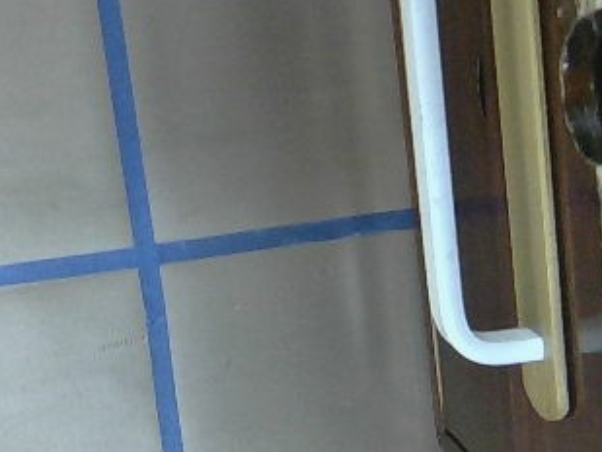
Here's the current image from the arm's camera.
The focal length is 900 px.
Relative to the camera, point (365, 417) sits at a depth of 451 mm.
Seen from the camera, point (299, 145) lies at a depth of 428 mm.
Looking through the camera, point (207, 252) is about 426 mm away.
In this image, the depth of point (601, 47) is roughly 256 mm.
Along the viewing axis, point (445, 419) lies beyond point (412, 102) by 157 mm.
